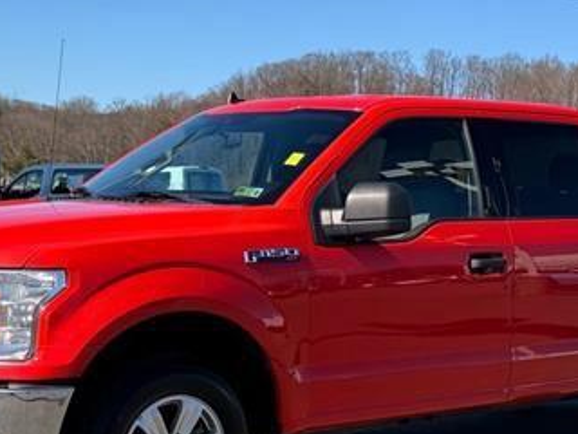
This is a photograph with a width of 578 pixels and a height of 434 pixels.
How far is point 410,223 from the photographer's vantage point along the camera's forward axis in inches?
196

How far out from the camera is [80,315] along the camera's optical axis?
4206 mm

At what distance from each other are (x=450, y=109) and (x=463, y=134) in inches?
5.9

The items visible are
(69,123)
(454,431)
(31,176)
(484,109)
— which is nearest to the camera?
(484,109)

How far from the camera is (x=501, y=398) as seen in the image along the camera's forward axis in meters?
5.54

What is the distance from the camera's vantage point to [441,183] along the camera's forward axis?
18.1 ft

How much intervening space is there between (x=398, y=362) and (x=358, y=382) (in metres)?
0.24

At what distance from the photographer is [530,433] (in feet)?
23.3

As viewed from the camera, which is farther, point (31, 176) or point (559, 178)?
point (31, 176)

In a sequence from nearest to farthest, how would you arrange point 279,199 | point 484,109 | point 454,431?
point 279,199
point 484,109
point 454,431

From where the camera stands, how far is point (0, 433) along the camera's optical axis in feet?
13.4

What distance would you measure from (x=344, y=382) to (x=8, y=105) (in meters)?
51.1

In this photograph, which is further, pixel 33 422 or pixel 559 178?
pixel 559 178

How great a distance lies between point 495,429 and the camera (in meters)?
7.17

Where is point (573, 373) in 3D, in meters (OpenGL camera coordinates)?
(1.57, -0.86, -5.81)

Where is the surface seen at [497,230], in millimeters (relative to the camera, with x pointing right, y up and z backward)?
(1077, -70, -5487)

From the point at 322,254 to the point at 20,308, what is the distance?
1389mm

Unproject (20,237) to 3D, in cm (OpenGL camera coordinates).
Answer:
(-105, -8, -425)

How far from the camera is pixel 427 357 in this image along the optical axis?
17.0ft

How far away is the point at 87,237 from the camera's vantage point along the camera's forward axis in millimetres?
4328

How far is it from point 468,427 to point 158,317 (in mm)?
3443

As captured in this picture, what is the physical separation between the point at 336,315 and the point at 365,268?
0.26 metres

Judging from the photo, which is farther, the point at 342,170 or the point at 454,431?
the point at 454,431
